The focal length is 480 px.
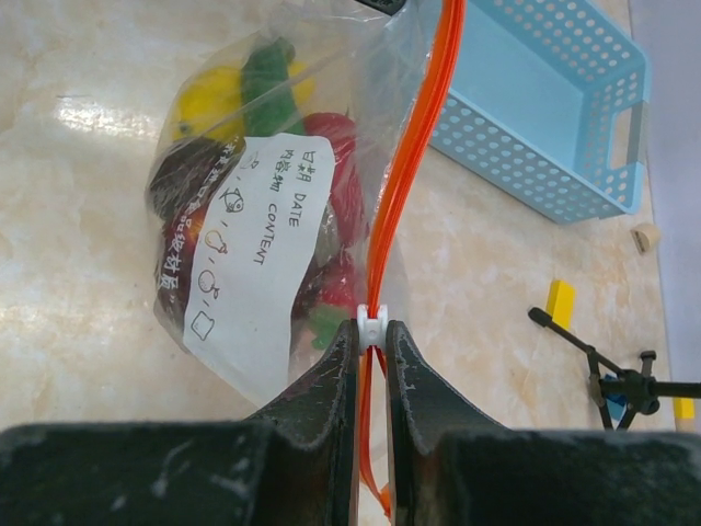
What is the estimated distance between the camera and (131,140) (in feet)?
1.114

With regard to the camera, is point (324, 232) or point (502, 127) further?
point (502, 127)

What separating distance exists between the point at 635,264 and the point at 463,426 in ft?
1.949

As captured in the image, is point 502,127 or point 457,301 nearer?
point 502,127

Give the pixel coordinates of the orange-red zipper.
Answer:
(414, 143)

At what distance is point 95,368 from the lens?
30.7 cm

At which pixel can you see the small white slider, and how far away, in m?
(370, 326), 0.138 m

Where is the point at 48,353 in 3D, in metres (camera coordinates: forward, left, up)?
(0.298, 0.181, -0.054)

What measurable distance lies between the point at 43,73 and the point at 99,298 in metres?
0.152

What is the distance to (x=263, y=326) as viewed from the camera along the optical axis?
7.50 inches

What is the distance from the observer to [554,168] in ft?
1.343

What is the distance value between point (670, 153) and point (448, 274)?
42.1 cm

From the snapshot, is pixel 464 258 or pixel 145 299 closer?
pixel 145 299

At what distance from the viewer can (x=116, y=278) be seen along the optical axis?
1.052ft

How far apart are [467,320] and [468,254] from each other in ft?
0.208

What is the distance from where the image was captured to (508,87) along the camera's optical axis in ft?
1.675

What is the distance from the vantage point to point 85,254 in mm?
316

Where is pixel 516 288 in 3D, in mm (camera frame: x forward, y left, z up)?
(468, -168, -26)

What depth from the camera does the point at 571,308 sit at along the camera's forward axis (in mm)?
481
